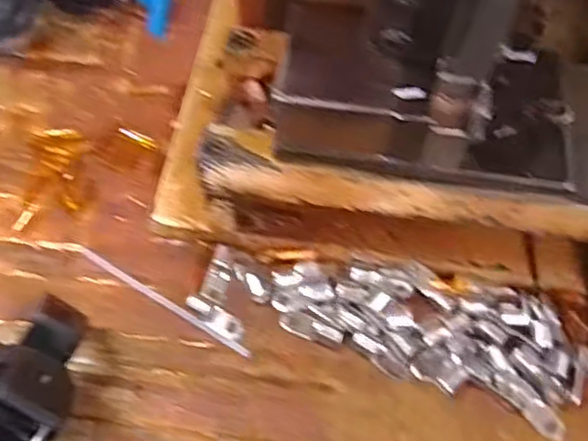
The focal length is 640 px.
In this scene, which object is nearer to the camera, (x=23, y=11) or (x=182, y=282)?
(x=182, y=282)

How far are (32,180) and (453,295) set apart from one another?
25.1cm

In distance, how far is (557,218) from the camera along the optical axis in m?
0.295

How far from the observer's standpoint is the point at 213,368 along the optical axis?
1.082 ft

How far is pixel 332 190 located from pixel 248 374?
0.106 metres

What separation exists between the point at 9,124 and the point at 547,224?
0.320 meters

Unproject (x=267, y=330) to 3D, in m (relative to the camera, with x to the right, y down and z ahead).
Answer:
(-0.014, 0.058, 0.339)

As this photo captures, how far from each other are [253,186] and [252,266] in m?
0.065

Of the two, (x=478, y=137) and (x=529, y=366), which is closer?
(x=478, y=137)

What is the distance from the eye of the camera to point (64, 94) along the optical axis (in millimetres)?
414

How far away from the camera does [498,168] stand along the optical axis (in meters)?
0.281

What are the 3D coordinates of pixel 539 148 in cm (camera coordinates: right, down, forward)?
(10.8, -3.2, 28.8)

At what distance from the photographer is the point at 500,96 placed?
0.307 m

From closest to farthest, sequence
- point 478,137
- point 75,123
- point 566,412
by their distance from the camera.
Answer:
point 478,137 → point 566,412 → point 75,123

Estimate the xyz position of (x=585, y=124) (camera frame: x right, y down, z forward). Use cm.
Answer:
(13.5, -4.4, 30.5)

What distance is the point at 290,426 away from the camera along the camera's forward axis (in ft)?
1.040

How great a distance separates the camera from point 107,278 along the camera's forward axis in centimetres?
35.2

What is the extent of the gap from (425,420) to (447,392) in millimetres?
17

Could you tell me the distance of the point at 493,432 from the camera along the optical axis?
0.317 metres

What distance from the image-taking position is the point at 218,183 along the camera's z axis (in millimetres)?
308

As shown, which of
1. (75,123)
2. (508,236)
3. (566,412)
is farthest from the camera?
(75,123)

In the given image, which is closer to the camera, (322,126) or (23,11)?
(322,126)

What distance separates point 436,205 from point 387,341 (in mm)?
79
